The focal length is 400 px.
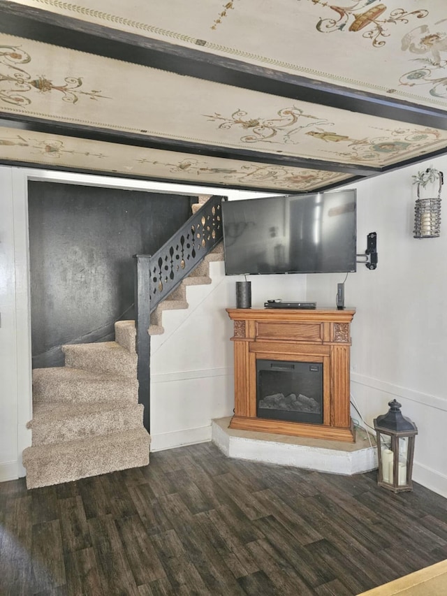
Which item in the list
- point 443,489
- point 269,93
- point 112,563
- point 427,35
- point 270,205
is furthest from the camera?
point 270,205

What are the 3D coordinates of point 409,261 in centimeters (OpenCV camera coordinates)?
(155, -30, 331)

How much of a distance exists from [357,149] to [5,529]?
3595mm

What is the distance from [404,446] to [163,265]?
2658mm

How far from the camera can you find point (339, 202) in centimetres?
362

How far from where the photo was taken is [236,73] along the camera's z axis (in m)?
1.71

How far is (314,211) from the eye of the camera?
3.73m

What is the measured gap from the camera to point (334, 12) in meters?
1.37

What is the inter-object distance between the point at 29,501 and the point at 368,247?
11.6 ft

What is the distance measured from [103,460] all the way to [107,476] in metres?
0.14

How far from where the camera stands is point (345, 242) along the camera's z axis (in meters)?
3.63

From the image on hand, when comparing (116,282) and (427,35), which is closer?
(427,35)

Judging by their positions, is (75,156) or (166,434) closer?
(75,156)

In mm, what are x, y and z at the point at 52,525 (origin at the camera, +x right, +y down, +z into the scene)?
(-1164, 1541, 2688)

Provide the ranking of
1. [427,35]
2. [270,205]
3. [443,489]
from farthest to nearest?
1. [270,205]
2. [443,489]
3. [427,35]

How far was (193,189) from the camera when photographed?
13.9 feet

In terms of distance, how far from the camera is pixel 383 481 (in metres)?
3.16

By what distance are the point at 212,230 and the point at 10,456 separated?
9.22 ft

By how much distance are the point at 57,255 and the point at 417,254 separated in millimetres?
3552

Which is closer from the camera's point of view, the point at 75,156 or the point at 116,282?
the point at 75,156

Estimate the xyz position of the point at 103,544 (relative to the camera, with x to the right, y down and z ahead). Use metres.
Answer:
(-0.75, 1.55, 2.48)

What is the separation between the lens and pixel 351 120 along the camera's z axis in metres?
2.35

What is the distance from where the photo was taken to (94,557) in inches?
93.2
